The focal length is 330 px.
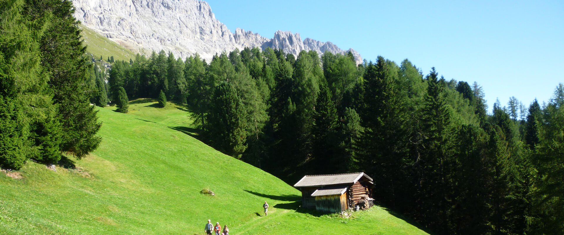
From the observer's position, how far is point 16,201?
21219 mm

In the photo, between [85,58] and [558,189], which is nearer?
[558,189]

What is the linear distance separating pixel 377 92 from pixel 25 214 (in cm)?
5026

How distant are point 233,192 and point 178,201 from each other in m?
8.83

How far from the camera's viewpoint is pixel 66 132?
30562 mm

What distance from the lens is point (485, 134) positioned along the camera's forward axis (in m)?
56.2

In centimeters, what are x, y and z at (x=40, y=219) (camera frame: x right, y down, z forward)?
(-1445, 608, 1973)

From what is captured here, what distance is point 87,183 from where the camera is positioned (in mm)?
30875

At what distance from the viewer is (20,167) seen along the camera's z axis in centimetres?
2559

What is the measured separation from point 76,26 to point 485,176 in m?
56.0

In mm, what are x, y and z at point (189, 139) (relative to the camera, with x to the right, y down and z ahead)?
(-16415, 3941, 58688)

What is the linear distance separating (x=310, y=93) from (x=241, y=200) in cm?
4044

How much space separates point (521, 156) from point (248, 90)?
49755 millimetres

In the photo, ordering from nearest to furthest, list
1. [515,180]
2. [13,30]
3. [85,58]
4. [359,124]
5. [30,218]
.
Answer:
1. [30,218]
2. [13,30]
3. [85,58]
4. [515,180]
5. [359,124]

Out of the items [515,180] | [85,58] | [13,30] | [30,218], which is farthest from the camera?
[515,180]

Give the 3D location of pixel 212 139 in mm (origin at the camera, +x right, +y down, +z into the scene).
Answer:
(-13732, 4402, 65562)

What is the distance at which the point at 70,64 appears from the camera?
1247 inches

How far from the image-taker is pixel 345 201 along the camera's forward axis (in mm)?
38750

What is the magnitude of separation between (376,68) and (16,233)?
53757 mm

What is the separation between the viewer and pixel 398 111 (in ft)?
181

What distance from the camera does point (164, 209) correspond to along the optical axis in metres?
30.9

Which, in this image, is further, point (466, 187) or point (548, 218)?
point (466, 187)

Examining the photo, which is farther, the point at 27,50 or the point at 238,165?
the point at 238,165
